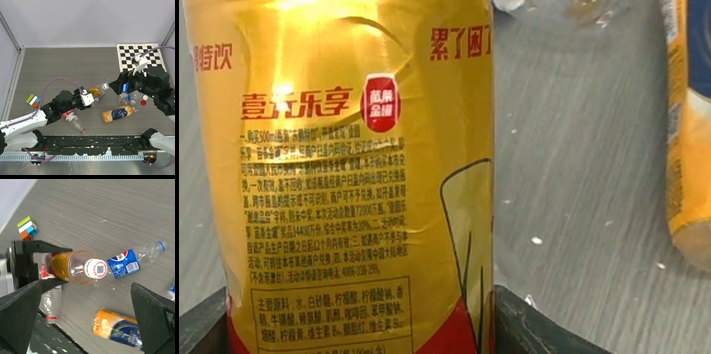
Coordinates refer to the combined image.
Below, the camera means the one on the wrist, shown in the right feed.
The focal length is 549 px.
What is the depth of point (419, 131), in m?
0.094
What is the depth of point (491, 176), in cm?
10.7
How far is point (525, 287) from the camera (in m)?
0.294
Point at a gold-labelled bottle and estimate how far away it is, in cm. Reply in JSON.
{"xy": [359, 174], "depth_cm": 9.3}
